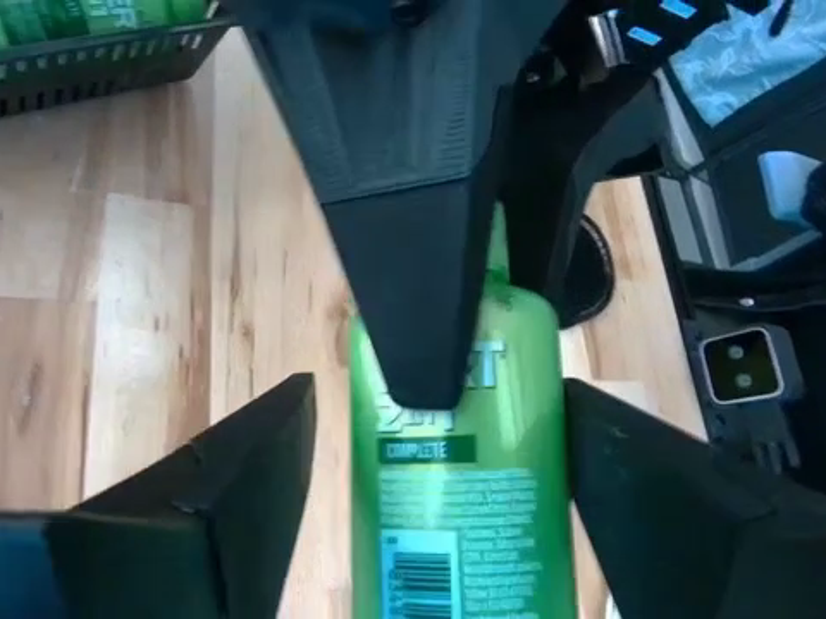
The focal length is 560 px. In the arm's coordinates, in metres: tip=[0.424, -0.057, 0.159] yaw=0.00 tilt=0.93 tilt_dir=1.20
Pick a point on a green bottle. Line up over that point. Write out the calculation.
Green bottle: pixel (460, 449)
Where the gripper would land: (437, 411)
Offset right in the image: about -0.005 m (measured parallel to the ground, though from here the point appears right of the landing spot)
Offset up in the image: about -0.012 m
Image right, in the arm's axes = (cos(yaw), sin(yaw)) = (cos(0.00), sin(0.00)) = (1.000, 0.000)
Image up, in the arm's axes = (-sin(yaw), cos(yaw)) = (0.000, 1.000)
Move = offset right * image right + offset up * image up = -0.005 * (1.000, 0.000) + (-0.012) * (0.000, 1.000) = (-0.005, -0.012) m
Target = tip + move = (0.424, -0.057) + (-0.005, -0.012) = (0.419, -0.069) m
Length of the move = sqrt((-0.005)^2 + (-0.012)^2) = 0.013 m
Lined up already (within 0.02 m)? 0.013 < 0.02, so yes
